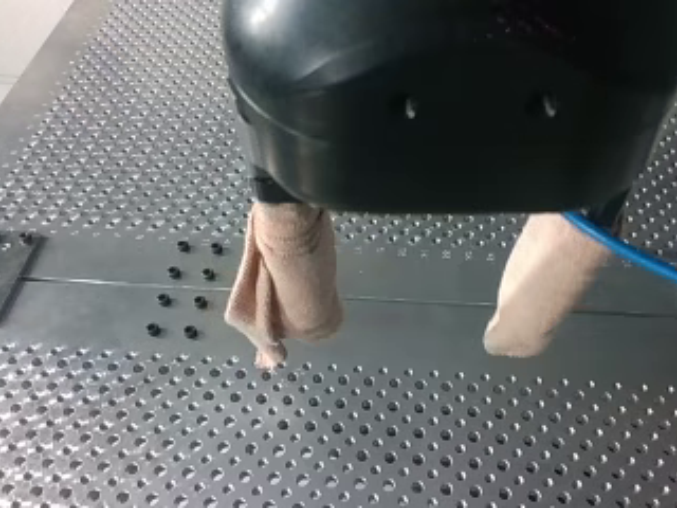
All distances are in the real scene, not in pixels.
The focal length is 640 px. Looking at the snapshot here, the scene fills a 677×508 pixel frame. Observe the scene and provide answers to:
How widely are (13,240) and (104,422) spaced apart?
8.43 inches

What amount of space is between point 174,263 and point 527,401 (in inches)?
12.73

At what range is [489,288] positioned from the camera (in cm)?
54.6

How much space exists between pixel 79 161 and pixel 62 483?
0.340 meters

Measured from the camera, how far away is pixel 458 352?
0.506 meters

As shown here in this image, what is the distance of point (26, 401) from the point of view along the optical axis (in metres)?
0.499

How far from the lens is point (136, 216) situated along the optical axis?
622mm

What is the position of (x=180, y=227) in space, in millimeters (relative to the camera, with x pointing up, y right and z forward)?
(24, -145, 610)

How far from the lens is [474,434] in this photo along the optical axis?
1.509 feet

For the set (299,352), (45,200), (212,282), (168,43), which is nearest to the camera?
(299,352)

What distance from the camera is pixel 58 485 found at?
0.455 metres

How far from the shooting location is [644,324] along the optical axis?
20.21 inches

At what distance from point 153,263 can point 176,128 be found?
188mm

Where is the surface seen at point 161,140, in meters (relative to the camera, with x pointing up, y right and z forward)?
(0.118, -0.183, 0.691)

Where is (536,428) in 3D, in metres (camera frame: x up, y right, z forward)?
(-0.128, 0.145, 0.460)

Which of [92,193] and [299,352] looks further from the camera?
[92,193]

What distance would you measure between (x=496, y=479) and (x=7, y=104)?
0.642 m

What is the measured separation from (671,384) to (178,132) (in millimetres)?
532

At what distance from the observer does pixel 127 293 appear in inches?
22.14

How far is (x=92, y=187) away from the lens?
0.650 m

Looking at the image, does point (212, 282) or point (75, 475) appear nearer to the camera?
point (75, 475)

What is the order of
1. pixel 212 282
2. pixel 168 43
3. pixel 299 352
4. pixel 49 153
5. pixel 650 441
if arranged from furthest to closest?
pixel 168 43
pixel 49 153
pixel 212 282
pixel 299 352
pixel 650 441
